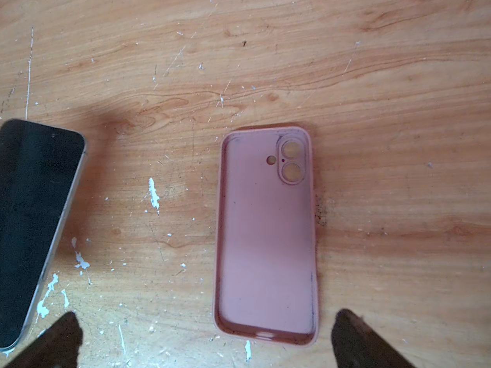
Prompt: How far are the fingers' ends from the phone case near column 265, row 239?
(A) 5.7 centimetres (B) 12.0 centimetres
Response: B

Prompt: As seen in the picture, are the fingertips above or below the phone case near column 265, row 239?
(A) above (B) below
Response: B

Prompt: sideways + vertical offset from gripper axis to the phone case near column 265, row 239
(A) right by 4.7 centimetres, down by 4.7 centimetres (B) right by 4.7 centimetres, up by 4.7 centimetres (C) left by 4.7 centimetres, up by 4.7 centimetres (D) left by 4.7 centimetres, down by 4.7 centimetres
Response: A

